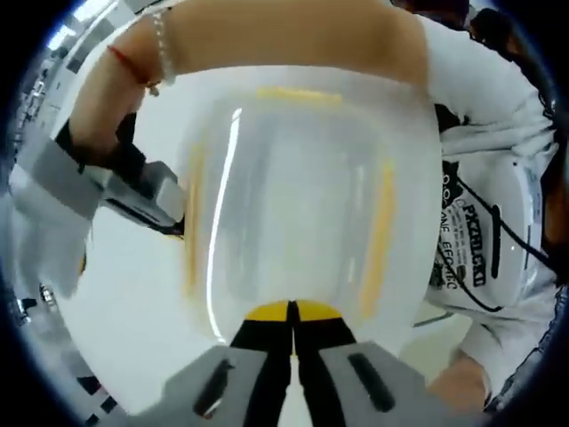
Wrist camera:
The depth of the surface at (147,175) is 0.089 m.
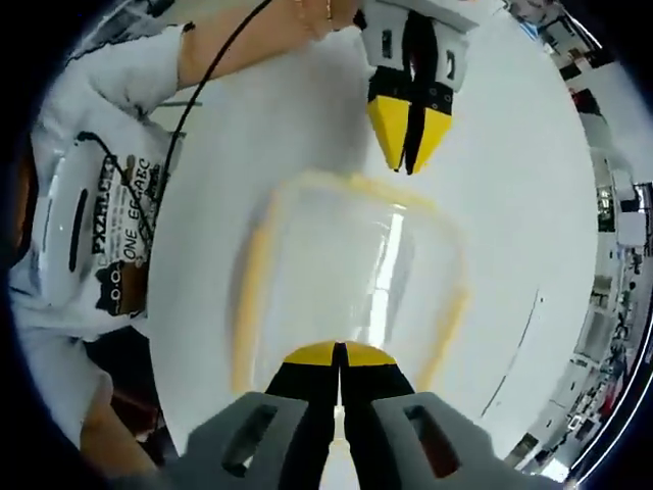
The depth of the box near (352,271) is 0.198 m.
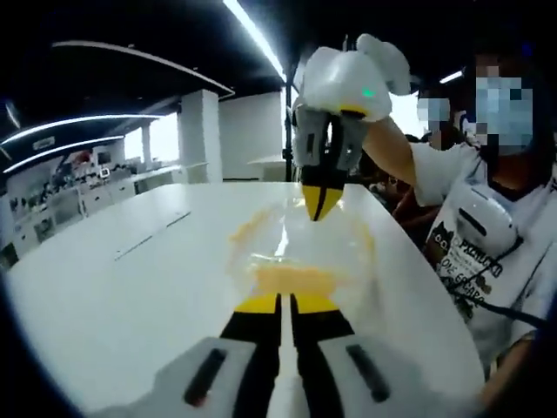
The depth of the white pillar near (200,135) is 3.844 m.
